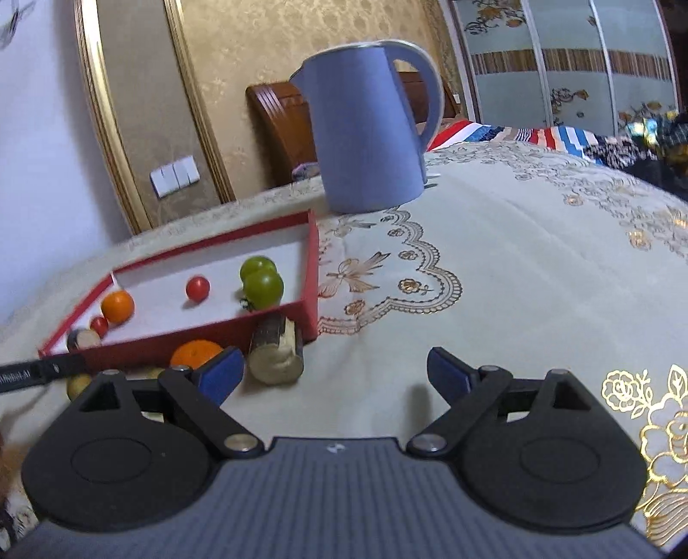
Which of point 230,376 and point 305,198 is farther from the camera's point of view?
point 305,198

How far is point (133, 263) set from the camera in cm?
39.3

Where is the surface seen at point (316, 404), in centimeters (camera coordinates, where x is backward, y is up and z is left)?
(-17.0, -7.4, 1.0)

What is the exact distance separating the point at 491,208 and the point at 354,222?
0.170 meters

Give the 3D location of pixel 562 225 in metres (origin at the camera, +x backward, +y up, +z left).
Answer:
(-0.268, 0.048, -0.234)

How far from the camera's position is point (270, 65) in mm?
1219

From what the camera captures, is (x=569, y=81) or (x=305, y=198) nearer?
(x=305, y=198)

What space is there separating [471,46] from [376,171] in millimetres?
3527

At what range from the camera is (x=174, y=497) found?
0.038 metres

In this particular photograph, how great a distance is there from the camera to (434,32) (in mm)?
2112

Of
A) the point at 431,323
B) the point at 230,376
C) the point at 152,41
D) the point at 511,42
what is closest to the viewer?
the point at 230,376

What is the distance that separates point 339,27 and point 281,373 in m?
1.928

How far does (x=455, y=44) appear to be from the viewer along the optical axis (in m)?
2.364

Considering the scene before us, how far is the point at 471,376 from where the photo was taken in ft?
0.302

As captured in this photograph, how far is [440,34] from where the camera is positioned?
2.157m

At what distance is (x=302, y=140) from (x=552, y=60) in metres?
2.915

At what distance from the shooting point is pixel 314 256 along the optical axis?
11.04 inches

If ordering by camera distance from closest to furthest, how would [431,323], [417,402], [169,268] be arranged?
[417,402] < [431,323] < [169,268]

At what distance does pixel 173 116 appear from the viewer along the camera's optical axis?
94.3cm

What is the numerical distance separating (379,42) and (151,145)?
898mm

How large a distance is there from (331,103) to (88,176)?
967 mm

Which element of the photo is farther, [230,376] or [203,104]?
[203,104]

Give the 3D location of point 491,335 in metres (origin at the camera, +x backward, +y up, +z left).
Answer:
(-0.180, -0.039, -0.097)
